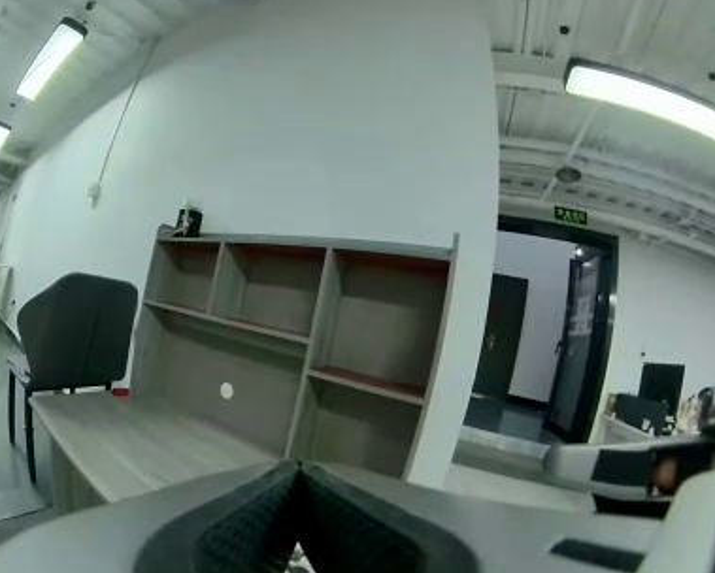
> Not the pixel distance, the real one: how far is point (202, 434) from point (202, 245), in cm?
about 56.7 cm
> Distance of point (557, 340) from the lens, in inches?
about 141.4 in
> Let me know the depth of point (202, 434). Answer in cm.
about 64.7 cm
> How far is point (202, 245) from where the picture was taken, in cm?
about 78.6 cm
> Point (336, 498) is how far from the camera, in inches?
about 3.0 in
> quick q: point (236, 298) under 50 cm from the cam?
no
